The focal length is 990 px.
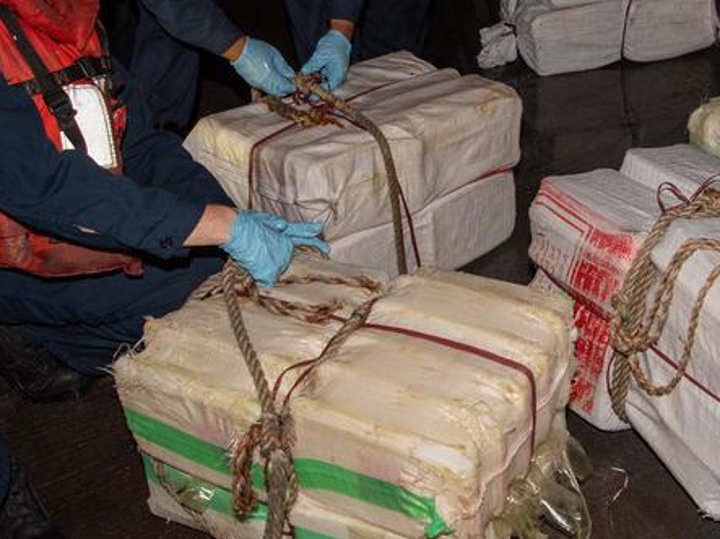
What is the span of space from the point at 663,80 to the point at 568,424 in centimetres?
218

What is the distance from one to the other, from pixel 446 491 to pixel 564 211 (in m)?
0.82

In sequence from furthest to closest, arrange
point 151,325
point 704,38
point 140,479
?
1. point 704,38
2. point 140,479
3. point 151,325

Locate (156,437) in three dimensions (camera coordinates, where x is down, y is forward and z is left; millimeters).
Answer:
(311, 1937, 373)

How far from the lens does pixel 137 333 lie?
92.8 inches

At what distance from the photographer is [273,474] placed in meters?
1.73

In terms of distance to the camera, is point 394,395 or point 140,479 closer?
point 394,395

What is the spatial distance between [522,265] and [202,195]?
0.98 meters

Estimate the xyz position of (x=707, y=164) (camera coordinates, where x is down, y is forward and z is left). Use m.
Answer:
(-0.25, 2.33, -0.85)

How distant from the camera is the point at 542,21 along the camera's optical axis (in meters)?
3.93

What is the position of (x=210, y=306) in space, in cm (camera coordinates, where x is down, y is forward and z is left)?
(7, 196, 28)

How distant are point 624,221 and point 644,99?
76.9 inches

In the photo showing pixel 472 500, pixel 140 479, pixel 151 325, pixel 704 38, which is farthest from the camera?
pixel 704 38

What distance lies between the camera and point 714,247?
6.18ft

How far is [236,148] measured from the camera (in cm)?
243

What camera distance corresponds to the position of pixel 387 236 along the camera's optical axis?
8.14 feet

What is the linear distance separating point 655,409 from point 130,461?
1.17 metres

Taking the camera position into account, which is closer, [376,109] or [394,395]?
[394,395]

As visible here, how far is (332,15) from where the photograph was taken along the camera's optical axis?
3.00 meters

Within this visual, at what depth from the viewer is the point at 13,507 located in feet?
6.84

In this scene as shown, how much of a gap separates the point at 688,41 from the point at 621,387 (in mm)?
2597

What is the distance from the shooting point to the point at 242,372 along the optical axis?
1.79m

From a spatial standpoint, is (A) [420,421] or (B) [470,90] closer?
(A) [420,421]
